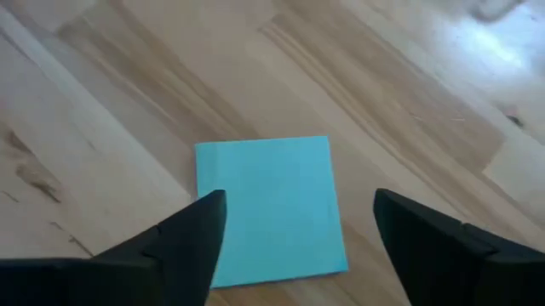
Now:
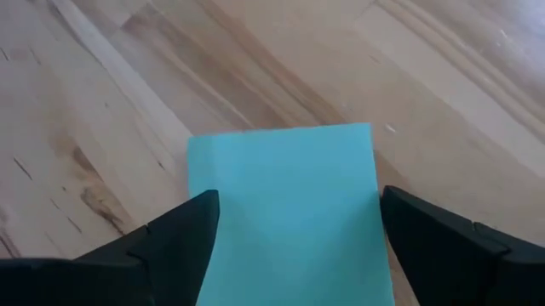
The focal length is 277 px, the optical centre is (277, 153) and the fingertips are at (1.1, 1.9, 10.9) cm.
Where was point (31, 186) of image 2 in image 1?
out of view
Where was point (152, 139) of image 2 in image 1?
[84, 126]
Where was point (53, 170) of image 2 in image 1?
out of view
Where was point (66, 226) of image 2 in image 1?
[4, 197]
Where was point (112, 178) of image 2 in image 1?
[47, 157]
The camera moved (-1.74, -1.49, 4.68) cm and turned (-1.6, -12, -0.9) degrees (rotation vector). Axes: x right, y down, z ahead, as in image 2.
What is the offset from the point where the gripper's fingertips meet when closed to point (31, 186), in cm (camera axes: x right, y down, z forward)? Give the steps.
Same point in image 1: out of view, so can't triangulate
Depth by eye ~ 12.0 cm
Right of the camera = (x - centre x) * depth / focal length = (31 - 277) * 12.0 / 277 = -10.7 cm
Down from the camera = (y - centre y) * depth / focal length = (186 - 153) * 12.0 / 277 = 1.4 cm
From the fingertips = (right, down, depth) - fingertips = (-10.7, 1.4, 12.0) - (1.1, 1.9, 10.9) = (-11.8, -0.5, 1.1) cm
Between the fingers? no
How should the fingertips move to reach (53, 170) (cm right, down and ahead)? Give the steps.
Same point in image 1: out of view, so can't triangulate
Depth by eye ~ 12.0 cm
Right of the camera ~ -9.9 cm
Down from the camera ~ 0.7 cm
From the fingertips = (right, down, depth) - fingertips = (-9.9, 0.7, 12.0) - (1.1, 1.9, 10.9) = (-11.0, -1.2, 1.1) cm
Between the fingers? no
